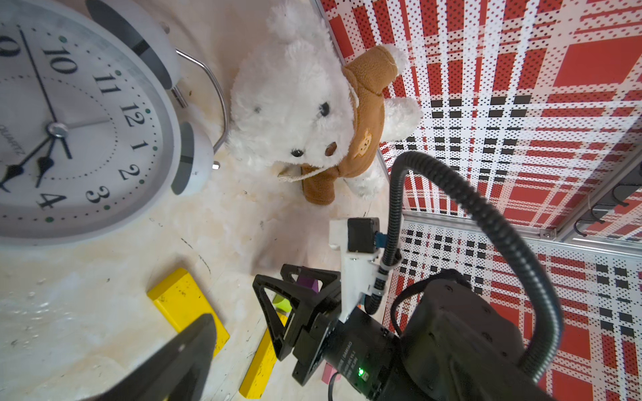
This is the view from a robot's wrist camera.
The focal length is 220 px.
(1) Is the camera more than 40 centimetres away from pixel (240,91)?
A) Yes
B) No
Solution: B)
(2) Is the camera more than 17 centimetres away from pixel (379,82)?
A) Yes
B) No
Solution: A)
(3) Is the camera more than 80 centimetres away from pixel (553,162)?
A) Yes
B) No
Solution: B)
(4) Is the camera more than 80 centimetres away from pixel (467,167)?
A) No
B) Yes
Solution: A)
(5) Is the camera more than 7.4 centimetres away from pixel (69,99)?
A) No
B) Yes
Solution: B)
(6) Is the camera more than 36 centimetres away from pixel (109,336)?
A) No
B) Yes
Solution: A)
